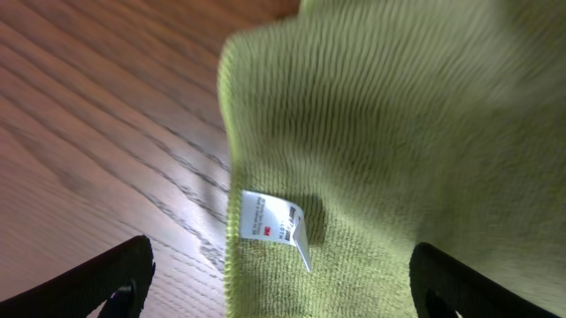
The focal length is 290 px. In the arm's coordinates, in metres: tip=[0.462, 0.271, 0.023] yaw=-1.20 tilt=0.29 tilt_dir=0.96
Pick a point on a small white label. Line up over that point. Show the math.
Small white label: pixel (271, 216)
Going straight down, the gripper lands at: (290, 230)
Error right in the image ≈ -0.008 m
Error up in the image ≈ 0.005 m
Image right, in the arm's axes = (cos(yaw), sin(yaw)) = (cos(-1.20), sin(-1.20)) = (0.362, -0.932)
Image up, in the arm's axes = (-sin(yaw), cos(yaw)) = (0.932, 0.362)
Move = error right × image right + error up × image up = -0.008 × (0.362, -0.932) + 0.005 × (0.932, 0.362) = (0.002, 0.009) m
New position = tip + move = (0.462, 0.271) + (0.002, 0.009) = (0.464, 0.280) m
Length of the move = √(0.002² + 0.009²) = 0.009 m
Lined up already (within 0.02 m)? 0.009 < 0.02, so yes
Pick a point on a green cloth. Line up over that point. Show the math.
Green cloth: pixel (393, 96)
Going straight down, the gripper lands at: (290, 230)
Error right in the image ≈ 0.037 m
Error up in the image ≈ 0.054 m
Image right, in the arm's axes = (cos(yaw), sin(yaw)) = (cos(-1.20), sin(-1.20)) = (0.362, -0.932)
Image up, in the arm's axes = (-sin(yaw), cos(yaw)) = (0.932, 0.362)
Move = error right × image right + error up × image up = 0.037 × (0.362, -0.932) + 0.054 × (0.932, 0.362) = (0.064, -0.015) m
New position = tip + move = (0.462, 0.271) + (0.064, -0.015) = (0.526, 0.256) m
Length of the move = √(0.064² + (-0.015)²) = 0.066 m
Lined up already (within 0.02 m)? 0.066 ≥ 0.02, so no
